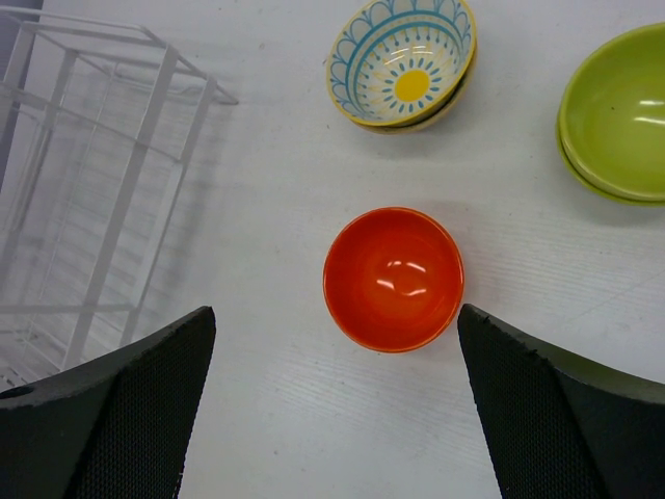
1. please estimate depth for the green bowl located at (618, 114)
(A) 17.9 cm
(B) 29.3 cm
(B) 29.3 cm
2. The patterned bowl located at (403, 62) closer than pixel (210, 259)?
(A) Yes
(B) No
(A) Yes
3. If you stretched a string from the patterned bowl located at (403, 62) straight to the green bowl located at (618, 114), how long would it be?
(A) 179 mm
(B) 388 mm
(A) 179 mm
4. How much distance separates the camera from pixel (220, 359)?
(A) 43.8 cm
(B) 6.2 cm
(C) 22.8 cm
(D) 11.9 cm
(A) 43.8 cm
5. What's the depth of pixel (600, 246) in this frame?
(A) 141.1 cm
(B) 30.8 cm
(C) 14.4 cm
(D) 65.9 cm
(B) 30.8 cm
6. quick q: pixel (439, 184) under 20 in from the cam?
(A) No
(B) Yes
(B) Yes
